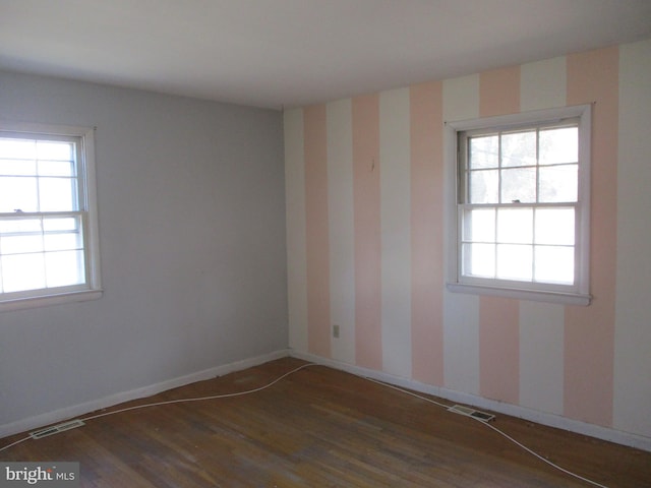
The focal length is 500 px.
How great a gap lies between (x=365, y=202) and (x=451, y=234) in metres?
0.89

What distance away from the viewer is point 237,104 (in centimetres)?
468

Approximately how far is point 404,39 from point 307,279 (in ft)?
8.89

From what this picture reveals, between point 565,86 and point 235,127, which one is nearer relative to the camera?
point 565,86

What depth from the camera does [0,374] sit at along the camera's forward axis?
342cm

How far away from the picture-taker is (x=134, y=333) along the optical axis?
410 centimetres

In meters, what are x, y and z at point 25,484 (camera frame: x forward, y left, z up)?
(2.81, 1.68, -1.35)

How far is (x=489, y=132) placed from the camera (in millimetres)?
3770

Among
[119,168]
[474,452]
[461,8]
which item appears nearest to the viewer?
[461,8]

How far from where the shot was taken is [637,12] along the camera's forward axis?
2.55 m

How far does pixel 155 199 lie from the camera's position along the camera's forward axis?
165 inches

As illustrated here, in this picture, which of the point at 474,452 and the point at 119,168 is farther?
the point at 119,168

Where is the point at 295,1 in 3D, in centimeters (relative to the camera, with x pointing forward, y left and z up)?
(236, 14, 114)

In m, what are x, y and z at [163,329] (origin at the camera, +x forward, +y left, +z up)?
(4.27, 1.38, -0.73)

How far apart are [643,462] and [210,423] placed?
2.80 meters

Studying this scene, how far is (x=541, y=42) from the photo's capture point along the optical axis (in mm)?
3010

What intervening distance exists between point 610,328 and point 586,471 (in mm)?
898

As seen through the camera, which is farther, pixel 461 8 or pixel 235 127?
pixel 235 127

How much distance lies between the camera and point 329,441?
10.9 feet

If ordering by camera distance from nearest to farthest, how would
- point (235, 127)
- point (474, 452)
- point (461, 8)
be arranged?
point (461, 8)
point (474, 452)
point (235, 127)

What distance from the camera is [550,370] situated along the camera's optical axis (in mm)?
3486

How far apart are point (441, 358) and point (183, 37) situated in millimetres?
2995

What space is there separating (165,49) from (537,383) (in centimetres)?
333
